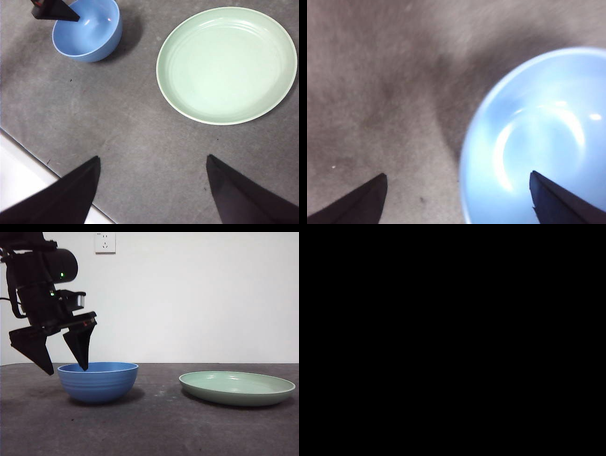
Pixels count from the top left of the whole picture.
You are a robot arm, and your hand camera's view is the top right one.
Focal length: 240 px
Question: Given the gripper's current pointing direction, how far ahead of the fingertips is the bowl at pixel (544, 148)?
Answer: Around 4.8 centimeters to go.

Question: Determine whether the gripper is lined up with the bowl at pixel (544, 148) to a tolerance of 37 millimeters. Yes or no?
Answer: no

